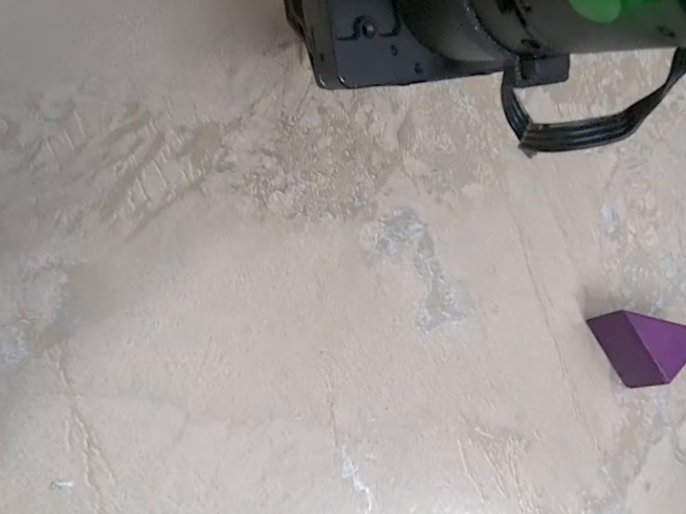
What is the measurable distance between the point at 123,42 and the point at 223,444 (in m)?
0.157

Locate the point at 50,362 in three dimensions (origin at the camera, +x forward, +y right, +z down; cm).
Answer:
(24.9, -10.1, 3.6)

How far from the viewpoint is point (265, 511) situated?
0.255 meters

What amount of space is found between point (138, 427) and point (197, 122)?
0.117 meters

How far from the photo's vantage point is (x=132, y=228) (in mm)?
267

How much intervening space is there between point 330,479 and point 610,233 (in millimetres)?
193

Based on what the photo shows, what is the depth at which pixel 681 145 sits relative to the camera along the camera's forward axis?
1.198 feet

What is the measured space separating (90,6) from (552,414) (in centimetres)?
26.0

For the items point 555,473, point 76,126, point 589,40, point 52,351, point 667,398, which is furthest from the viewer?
point 667,398

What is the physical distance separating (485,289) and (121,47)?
18.3 centimetres

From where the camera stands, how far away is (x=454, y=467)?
28.0cm

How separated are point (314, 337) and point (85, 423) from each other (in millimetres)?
88

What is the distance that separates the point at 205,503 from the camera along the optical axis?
25.0cm

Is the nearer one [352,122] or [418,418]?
[418,418]

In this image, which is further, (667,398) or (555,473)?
(667,398)

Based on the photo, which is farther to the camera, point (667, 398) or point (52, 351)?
point (667, 398)

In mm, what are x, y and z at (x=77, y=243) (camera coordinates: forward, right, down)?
(261, -96, -4)

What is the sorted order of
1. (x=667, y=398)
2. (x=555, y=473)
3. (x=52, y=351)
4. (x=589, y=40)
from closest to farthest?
(x=589, y=40), (x=52, y=351), (x=555, y=473), (x=667, y=398)

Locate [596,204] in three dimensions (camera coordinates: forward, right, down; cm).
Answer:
(33.6, 13.9, -2.7)

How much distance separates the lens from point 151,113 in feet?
0.920

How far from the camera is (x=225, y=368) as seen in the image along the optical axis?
26.4cm

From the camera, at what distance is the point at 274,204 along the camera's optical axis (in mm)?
285

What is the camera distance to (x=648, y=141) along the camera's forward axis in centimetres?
35.7
